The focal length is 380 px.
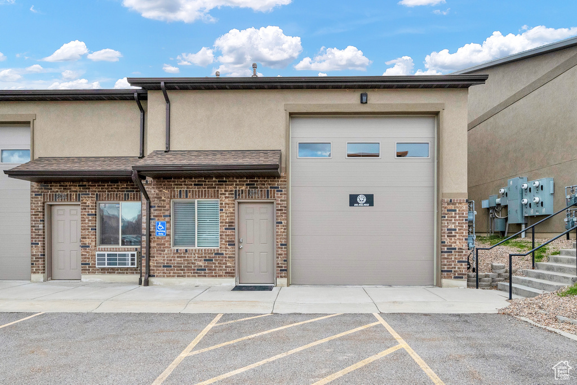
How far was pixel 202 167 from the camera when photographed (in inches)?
367

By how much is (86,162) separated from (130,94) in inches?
89.7

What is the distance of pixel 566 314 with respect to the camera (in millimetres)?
6812

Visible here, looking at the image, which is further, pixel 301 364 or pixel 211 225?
pixel 211 225

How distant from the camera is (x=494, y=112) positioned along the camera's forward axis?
55.2 feet

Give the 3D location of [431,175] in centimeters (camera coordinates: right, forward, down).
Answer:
(393, 1038, -46)

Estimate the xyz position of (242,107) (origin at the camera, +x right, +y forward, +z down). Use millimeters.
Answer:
(-1265, 10375, -2351)

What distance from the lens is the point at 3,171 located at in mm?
10555

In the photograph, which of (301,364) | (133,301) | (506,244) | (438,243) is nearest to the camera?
(301,364)

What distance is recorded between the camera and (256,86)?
33.7 feet

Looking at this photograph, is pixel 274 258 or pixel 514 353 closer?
pixel 514 353

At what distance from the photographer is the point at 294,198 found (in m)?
10.5

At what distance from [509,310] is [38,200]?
12.4m

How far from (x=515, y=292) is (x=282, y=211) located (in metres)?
6.06

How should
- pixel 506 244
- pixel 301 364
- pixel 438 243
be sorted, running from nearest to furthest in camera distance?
pixel 301 364
pixel 438 243
pixel 506 244

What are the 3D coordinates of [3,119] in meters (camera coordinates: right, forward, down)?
(-8.42, 11.12, -2.17)

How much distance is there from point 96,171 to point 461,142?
9727 mm

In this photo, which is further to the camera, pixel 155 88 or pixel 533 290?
pixel 155 88

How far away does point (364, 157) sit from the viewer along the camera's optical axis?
10453mm

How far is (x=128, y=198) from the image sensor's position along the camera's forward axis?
1074 cm

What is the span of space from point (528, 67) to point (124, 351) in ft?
55.9

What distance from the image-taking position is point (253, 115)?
1036 cm

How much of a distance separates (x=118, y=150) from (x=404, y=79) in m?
8.29
